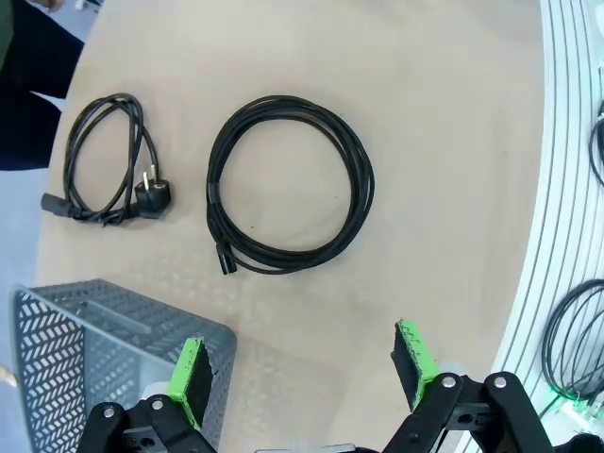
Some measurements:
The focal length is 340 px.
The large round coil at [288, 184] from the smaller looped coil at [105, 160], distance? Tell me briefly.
Around 22.5 cm, point to point.
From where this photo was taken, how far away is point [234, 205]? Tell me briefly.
33.7 cm or so.
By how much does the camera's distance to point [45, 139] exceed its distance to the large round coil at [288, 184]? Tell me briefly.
Approximately 23.0 cm.
